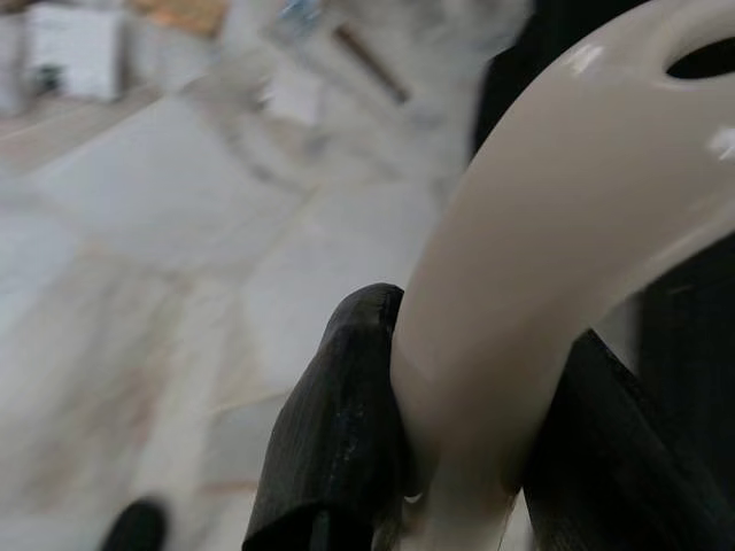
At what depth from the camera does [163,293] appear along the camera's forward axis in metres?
0.71

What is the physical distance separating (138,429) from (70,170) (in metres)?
0.42

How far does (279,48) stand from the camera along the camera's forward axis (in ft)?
2.82

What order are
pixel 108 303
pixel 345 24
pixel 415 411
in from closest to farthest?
1. pixel 415 411
2. pixel 108 303
3. pixel 345 24

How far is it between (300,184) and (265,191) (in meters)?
0.06

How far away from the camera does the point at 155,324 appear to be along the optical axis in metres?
0.69

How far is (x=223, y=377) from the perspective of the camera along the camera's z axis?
2.270 feet

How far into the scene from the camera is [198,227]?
75.8 centimetres

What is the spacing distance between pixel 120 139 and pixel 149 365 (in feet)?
1.23

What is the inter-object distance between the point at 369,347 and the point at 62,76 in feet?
2.93

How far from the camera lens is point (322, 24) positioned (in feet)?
2.95

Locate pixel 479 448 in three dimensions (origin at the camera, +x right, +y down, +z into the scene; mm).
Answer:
(16, 24, 62)

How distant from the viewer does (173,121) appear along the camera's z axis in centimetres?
77.9

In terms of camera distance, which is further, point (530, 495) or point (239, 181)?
point (239, 181)

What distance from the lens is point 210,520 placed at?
630 millimetres

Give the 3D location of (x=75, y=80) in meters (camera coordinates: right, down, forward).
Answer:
(-0.462, -0.306, 0.742)

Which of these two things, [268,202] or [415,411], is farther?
[268,202]

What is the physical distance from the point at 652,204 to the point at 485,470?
0.04m

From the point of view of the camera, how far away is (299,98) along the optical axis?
0.83 metres

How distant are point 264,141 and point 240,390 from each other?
0.42m

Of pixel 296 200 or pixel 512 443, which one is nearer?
pixel 512 443

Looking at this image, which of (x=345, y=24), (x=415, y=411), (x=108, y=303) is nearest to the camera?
(x=415, y=411)

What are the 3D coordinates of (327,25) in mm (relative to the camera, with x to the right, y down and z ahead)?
(-70, -481, 902)
